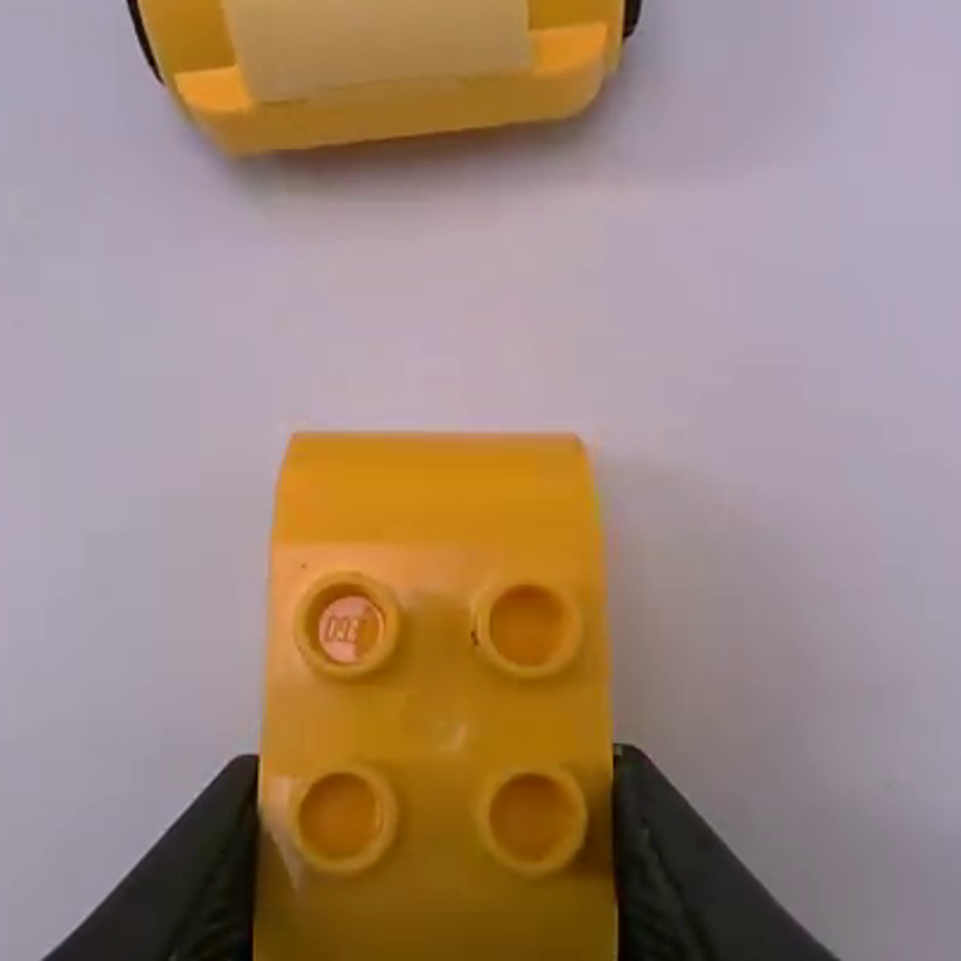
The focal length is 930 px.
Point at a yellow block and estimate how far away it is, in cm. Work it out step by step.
Position in the image: (436, 742)
Edges: (263, 727), (609, 727)
Apparent size = 609 − 263 = 346 px
Physical size ≈ 3.0 cm
Distance = focal length × physical size / apparent size = 930 × 3.0 / 346 = 8.1 cm
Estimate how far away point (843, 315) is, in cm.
11.4
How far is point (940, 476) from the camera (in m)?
0.108
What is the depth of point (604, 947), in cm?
7.9
